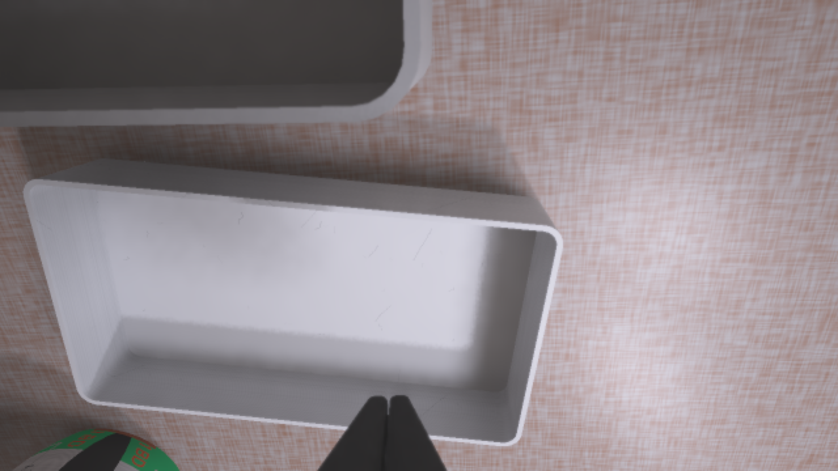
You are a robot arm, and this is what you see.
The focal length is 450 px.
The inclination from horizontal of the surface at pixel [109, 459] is 79°.
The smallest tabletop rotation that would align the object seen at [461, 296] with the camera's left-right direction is 4°.
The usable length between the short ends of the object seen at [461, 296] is 0.207 m.
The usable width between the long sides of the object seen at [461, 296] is 0.108 m.
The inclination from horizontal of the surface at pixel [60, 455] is 81°.
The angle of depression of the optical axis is 67°.
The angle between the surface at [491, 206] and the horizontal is 90°.
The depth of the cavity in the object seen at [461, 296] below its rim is 0.034 m.
